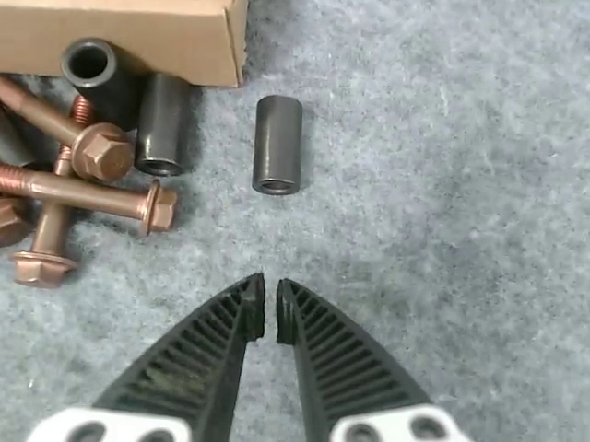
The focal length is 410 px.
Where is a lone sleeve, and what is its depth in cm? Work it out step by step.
Pixel: (277, 144)
Endpoints: (275, 195), (281, 95)
Span in pixels = √((281 − 275)² + (195 − 95)²) = 100 px
Physical span ≈ 3.8 cm
Distance = focal length × physical span ÷ span in pixels = 410 × 3.8 ÷ 100 = 15.6 cm
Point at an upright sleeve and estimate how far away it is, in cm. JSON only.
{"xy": [88, 63], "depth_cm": 14.5}
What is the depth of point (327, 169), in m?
0.171
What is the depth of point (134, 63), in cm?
15.5
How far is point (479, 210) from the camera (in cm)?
16.8
